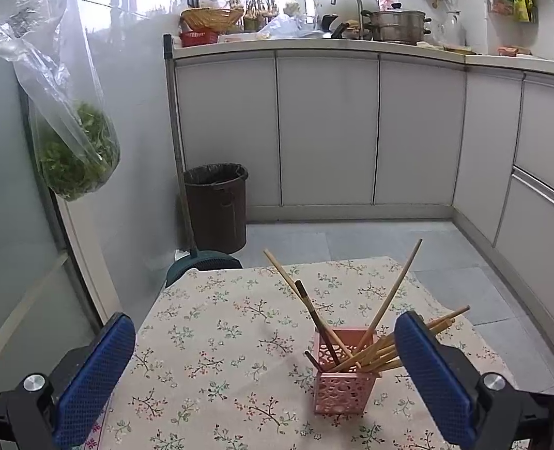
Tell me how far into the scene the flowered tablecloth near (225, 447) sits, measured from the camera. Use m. About 0.320 meters.
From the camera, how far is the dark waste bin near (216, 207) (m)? About 1.105 meters.
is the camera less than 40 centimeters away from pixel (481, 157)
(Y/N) N.
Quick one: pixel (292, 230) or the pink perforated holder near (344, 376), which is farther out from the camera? Pixel (292, 230).
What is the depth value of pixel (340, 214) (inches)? About 55.3 inches.
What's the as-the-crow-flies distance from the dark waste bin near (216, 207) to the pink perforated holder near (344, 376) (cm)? About 87.1 centimeters.
